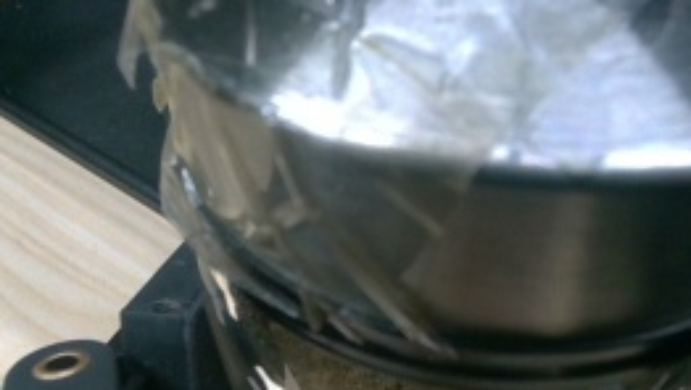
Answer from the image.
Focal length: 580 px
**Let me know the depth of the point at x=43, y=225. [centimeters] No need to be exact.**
26 centimeters

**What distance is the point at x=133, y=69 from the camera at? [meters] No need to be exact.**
0.31 meters

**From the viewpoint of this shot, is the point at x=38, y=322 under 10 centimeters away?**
no

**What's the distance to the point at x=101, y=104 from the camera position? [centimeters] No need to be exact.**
30 centimeters

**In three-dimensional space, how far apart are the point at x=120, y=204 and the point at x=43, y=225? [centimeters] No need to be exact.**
3 centimeters

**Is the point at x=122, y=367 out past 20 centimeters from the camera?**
no

